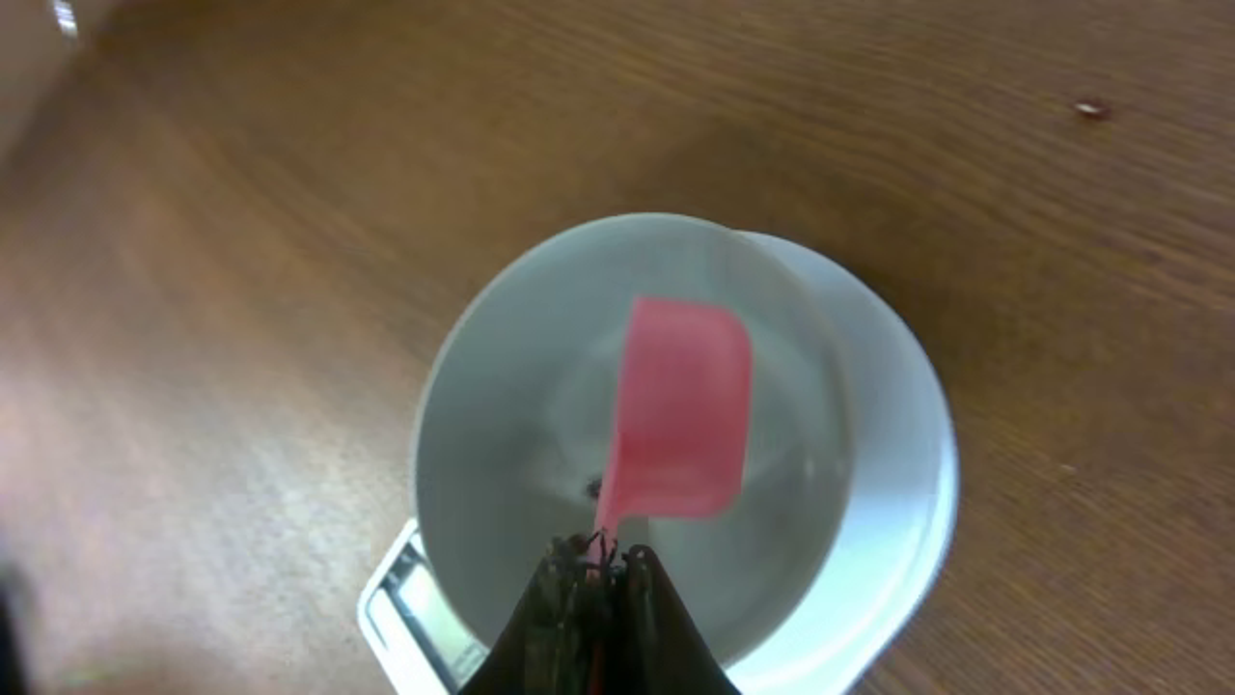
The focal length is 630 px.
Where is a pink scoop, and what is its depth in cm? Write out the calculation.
Pixel: (684, 385)
Opposite edges: (666, 515), (701, 304)
Apparent size = sqrt((701 - 666)**2 + (515 - 304)**2) = 214 px
Physical size ~ 4.1 cm
Distance from the camera = focal length * physical size / apparent size = 630 * 4.1 / 214 = 12.1 cm
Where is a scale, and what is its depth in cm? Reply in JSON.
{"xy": [890, 549], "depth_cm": 16.3}
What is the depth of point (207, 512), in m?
0.34
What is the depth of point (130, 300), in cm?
45.4
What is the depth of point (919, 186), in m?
0.23
